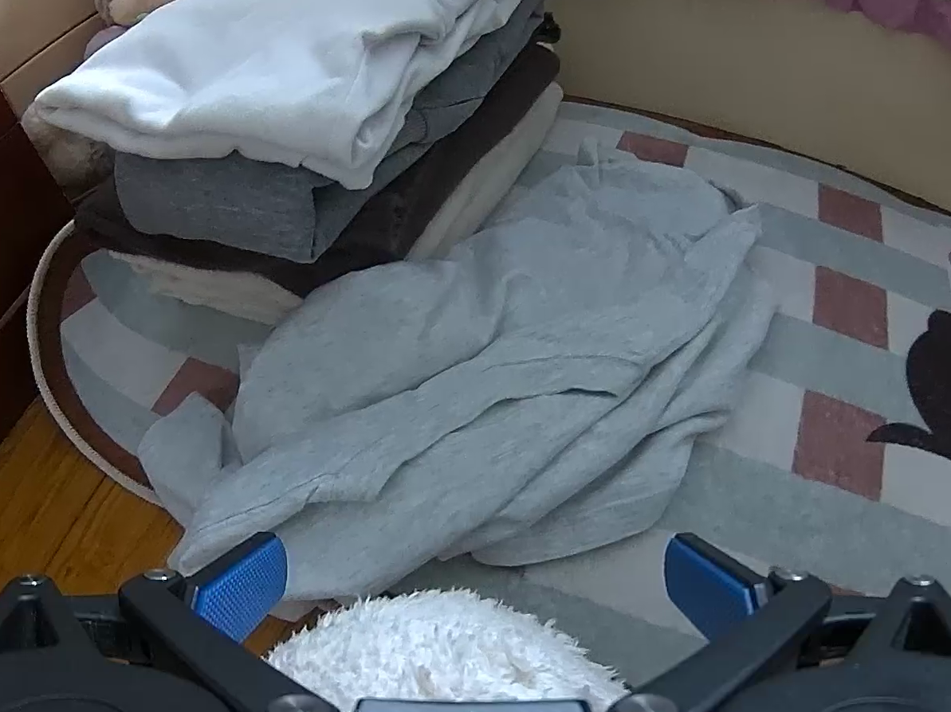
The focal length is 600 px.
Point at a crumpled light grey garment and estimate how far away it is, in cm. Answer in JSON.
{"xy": [502, 385], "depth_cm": 32.0}
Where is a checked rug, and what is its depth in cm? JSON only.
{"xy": [837, 291], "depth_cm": 40.0}
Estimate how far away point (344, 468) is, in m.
0.292
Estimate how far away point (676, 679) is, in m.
0.069
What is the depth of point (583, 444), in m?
0.314
